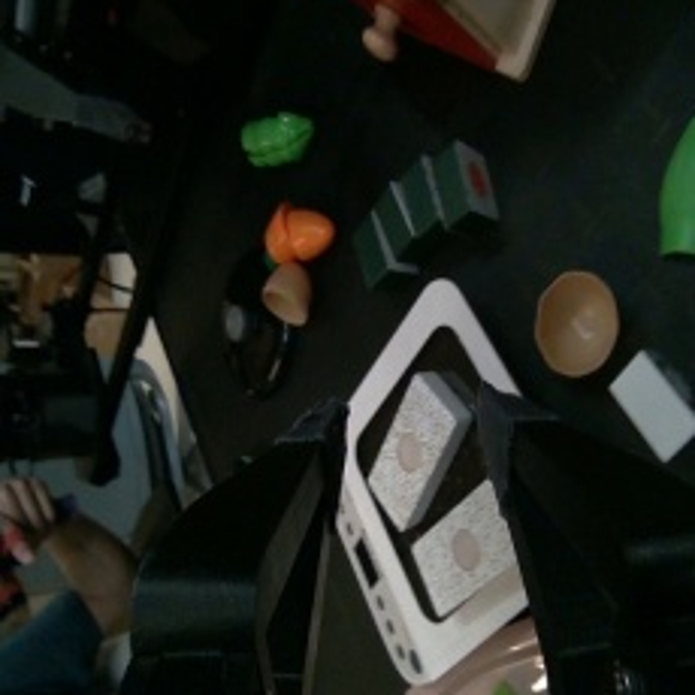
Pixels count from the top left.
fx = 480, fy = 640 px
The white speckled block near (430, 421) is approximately 1.7 inches in width.
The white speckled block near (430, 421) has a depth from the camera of 11.4 inches.
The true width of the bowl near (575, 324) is 1.7 inches.
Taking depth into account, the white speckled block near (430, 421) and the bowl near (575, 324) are 3.7 inches apart.
